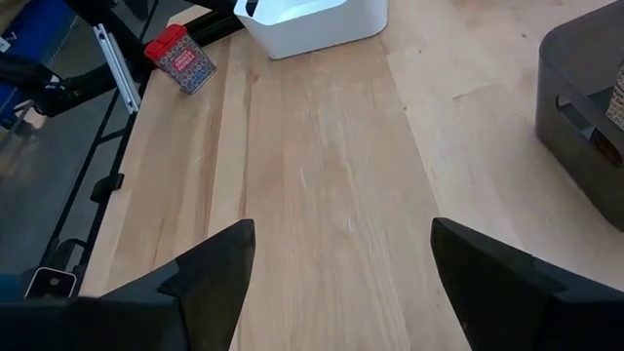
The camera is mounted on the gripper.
Input: For this image, is the camera closer to point (x=140, y=130) or not, when compared with point (x=239, y=105)? Write 1 for yes and 0 for no.
Output: 0
Input: Less than 20 cm between the lens and point (x=354, y=335)? Write 1 for yes and 0 for no.
Output: 0
Input: How far does point (x=169, y=250) lie from the point of view of this shot (cm)? Round it.
Output: about 35 cm
Input: Does point (x=350, y=324) appear deeper in the image than point (x=473, y=101)? Write 1 for yes and 0 for no.
Output: 0
